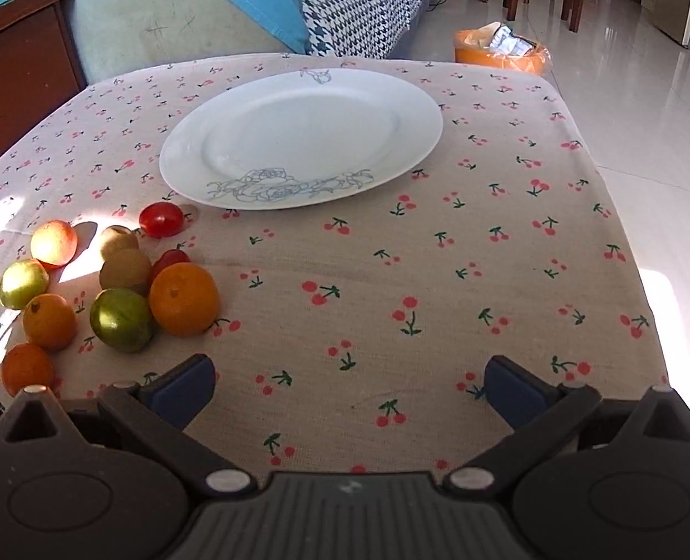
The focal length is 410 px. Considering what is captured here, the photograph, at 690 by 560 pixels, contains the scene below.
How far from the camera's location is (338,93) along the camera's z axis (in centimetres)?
33.0

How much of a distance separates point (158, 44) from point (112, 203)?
0.29 meters

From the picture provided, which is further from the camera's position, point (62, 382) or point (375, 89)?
point (375, 89)

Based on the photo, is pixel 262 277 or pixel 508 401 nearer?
pixel 508 401

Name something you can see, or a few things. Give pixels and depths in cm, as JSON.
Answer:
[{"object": "red tomato", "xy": [161, 219], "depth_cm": 22.4}, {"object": "white plate", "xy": [300, 138], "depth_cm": 28.8}, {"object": "orange bin", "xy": [500, 49], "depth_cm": 64.1}, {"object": "cherry-print tablecloth", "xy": [411, 277], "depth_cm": 19.8}, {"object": "green fruit", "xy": [122, 320], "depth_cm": 16.4}]

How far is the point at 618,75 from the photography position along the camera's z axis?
1.24 metres

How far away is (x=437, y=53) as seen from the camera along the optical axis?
1.29 meters

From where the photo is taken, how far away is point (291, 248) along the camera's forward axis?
21.5cm

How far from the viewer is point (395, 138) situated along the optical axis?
270 mm

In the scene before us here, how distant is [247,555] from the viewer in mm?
43

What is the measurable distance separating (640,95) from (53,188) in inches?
66.11

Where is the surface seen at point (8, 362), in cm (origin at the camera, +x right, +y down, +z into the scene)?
(-16.4, 4.3, 15.0)

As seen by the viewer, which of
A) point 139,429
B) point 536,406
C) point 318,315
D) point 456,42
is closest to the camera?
point 139,429

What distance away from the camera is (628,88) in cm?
115.7

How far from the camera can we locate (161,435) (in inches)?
2.67

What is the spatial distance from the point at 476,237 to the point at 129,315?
0.18 metres

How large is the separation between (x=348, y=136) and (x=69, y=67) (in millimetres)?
448

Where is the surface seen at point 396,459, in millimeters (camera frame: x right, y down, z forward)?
(19, 66, 143)
